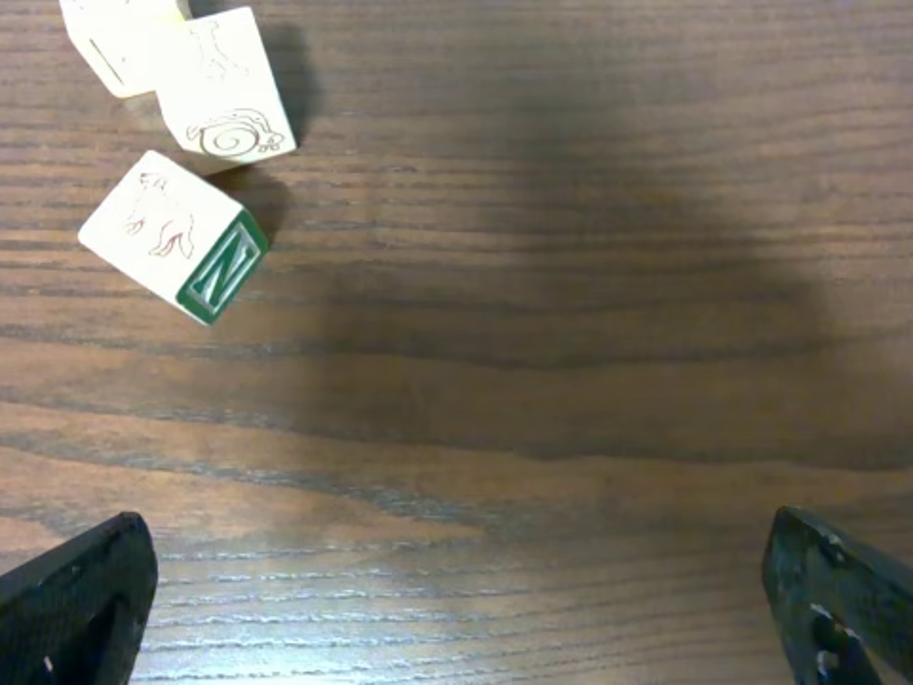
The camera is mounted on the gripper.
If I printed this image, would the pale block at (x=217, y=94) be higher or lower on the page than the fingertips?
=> higher
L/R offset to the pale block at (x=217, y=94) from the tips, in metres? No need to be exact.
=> left by 0.06 m
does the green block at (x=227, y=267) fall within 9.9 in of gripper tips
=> yep
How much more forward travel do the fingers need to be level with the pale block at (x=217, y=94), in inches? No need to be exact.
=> 4 in
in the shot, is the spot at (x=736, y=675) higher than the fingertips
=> nope
